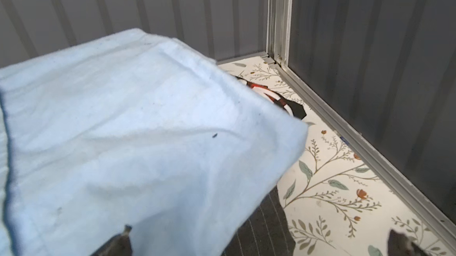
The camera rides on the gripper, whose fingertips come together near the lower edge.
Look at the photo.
Could you tell me the side and height adjustment to line the gripper up with the light-blue garment at (x=142, y=141)? (Unit: centimetres) Number only. Positive means right and down.
-6.8, -0.3
fingertips to the light-blue garment at (x=142, y=141), forward component along the gripper's pointing direction only? (Unit: centimetres) Number only.
5.8
